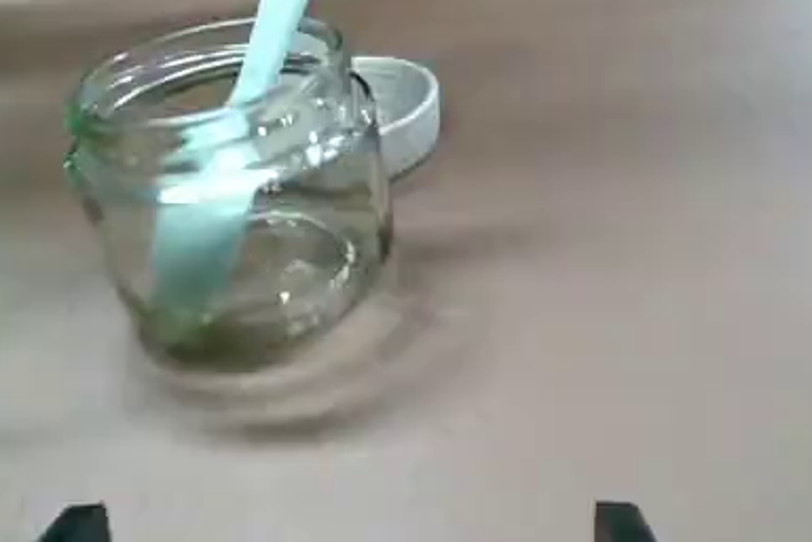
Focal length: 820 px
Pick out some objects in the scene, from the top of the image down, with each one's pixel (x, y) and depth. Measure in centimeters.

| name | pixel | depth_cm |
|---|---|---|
| white round lid | [407, 94] | 32.3 |
| clear glass jar | [233, 238] | 21.1 |

